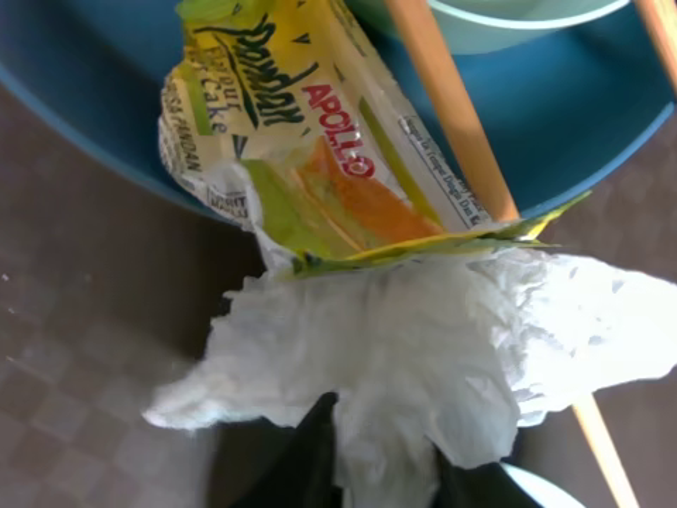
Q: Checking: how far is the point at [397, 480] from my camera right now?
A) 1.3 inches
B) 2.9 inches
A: B
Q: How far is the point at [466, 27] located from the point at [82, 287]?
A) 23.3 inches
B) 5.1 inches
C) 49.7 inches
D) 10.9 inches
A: B
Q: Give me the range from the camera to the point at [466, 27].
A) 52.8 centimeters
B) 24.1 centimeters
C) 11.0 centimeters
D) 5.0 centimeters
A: C
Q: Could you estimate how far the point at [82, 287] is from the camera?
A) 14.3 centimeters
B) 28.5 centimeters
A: A
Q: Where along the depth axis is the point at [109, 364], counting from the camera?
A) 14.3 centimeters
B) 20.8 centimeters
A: A
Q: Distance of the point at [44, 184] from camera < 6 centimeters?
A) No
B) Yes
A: A
